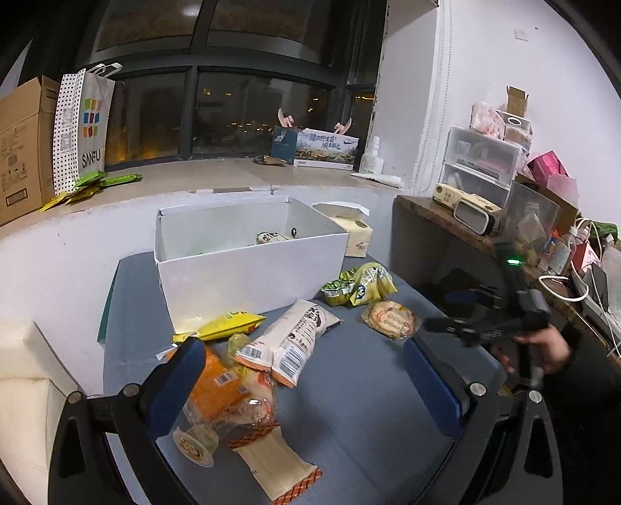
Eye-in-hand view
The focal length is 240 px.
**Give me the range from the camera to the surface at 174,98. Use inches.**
26.5 inches

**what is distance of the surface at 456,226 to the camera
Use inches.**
23.4 inches

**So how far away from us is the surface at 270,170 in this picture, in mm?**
720 millimeters

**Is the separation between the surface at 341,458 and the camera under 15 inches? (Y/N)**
Y

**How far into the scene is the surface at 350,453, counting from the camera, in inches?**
7.6 inches

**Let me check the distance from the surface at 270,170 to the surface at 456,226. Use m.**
0.603 meters

